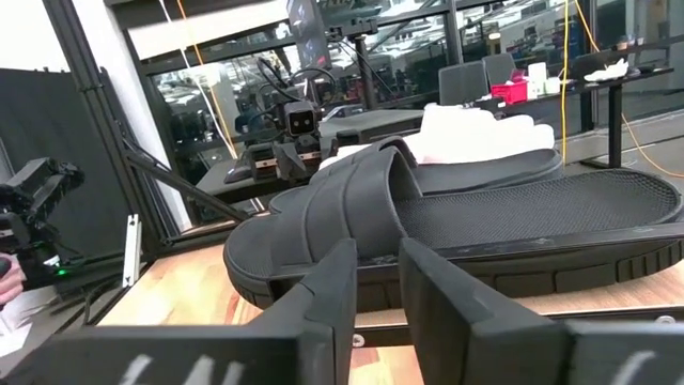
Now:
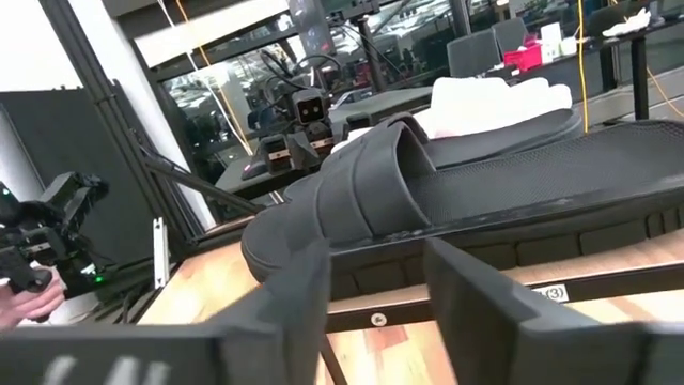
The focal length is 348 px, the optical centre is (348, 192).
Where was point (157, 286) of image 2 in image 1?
[125, 284]
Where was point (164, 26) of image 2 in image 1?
[160, 20]
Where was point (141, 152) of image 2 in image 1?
[124, 145]
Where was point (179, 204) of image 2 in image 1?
[155, 202]
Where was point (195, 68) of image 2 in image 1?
[187, 66]
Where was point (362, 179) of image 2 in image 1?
[353, 198]
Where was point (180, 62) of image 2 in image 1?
[172, 58]
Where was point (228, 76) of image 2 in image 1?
[219, 77]
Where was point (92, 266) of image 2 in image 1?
[56, 258]
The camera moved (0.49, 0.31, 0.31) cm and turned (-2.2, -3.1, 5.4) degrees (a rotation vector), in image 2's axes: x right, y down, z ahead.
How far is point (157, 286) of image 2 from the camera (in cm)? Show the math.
Same point in image 1: (125, 284)
Lens distortion: small
With the camera's turn undone = (125, 284) rotated by (2.2, 3.1, -5.4) degrees = (161, 286)
Parallax in x = 161 - 157 = 4 px, too small to triangulate
Depth ≈ 67.8 cm
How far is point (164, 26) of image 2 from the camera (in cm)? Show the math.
Same point in image 1: (160, 20)
Lens distortion: small
With the camera's turn undone = (160, 20) rotated by (2.2, 3.1, -5.4) degrees = (165, 26)
Parallax in x = 165 - 164 = 1 px, too small to triangulate
Depth ≈ 309.7 cm
